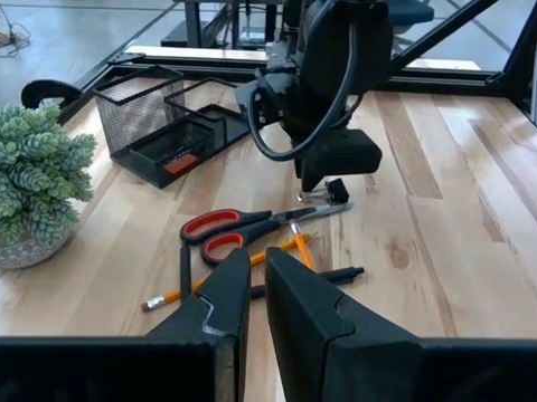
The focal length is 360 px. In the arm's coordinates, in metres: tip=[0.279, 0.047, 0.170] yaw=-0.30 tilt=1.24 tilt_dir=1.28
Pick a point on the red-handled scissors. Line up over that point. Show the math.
Red-handled scissors: at (228, 223)
Spot straight below the gripper: below the image
Gap right in the image ≈ -0.018 m
Gap up in the image ≈ 0.212 m
Image right, in the arm's axes = (cos(yaw), sin(yaw)) = (cos(-0.30), sin(-0.30)) = (0.955, -0.296)
Image up, in the arm's axes = (-sin(yaw), cos(yaw)) = (0.296, 0.955)
Move = gap right * image right + gap up * image up = -0.018 * (0.955, -0.296) + 0.212 * (0.296, 0.955) = (0.046, 0.208) m
Goal = tip + move = (0.279, 0.047) + (0.046, 0.208) = (0.325, 0.255) m
Distance to move = sqrt(0.046^2 + 0.208^2) = 0.213 m
Lined up before moving (within 0.02 m)? 0.213 >= 0.02, so no
